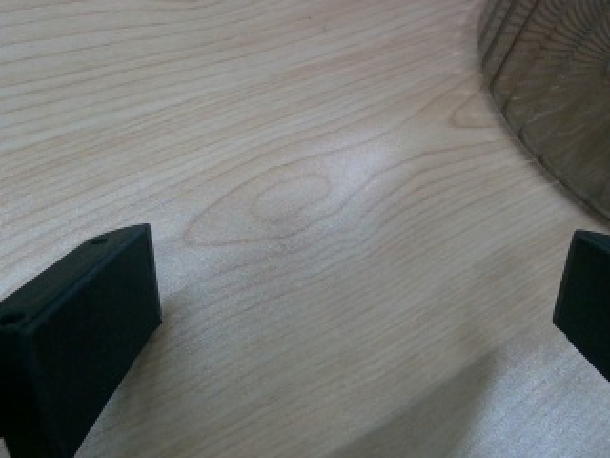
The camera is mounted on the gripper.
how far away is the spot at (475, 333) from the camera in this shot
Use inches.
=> 4.2 in.
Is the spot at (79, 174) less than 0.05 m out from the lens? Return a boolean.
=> False
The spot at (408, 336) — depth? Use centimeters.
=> 10.3 cm.
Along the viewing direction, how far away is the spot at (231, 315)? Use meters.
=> 0.101 m.
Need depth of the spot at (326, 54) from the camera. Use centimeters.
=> 15.2 cm.
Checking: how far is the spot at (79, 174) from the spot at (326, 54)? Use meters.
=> 0.093 m.
